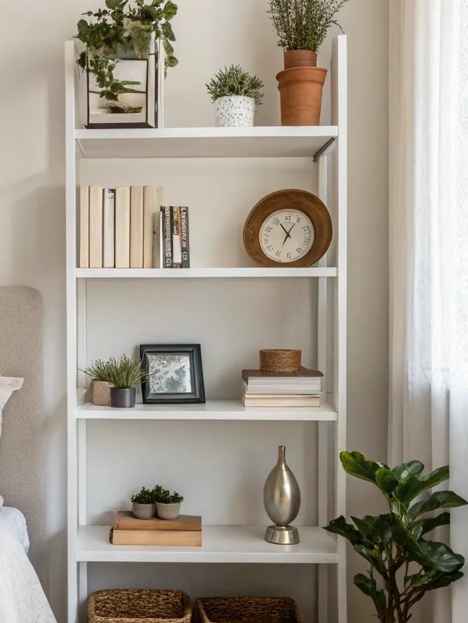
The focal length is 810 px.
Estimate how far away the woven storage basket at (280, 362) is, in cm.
233.8
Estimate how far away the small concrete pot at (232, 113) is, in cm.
227.1
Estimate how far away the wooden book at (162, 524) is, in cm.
229.5
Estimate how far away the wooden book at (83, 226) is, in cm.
230.5
